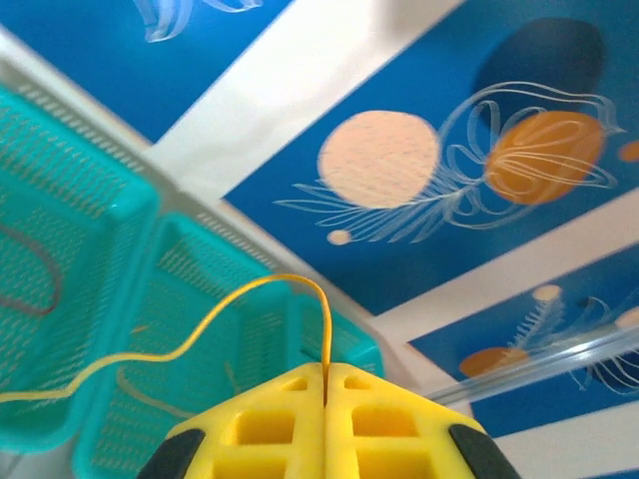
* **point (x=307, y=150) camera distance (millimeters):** 565
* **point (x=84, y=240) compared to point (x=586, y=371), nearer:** point (x=84, y=240)
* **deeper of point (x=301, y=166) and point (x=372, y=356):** point (x=372, y=356)
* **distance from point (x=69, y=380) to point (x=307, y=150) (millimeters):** 394
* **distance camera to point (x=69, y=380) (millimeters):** 371
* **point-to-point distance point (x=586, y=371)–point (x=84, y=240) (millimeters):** 1032
